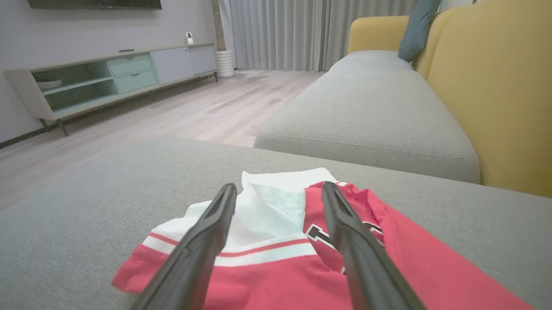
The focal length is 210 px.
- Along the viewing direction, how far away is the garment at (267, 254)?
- 18.1 cm
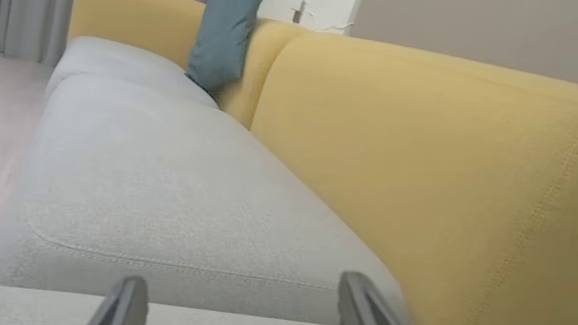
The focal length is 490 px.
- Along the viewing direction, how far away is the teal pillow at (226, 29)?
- 184.1 cm
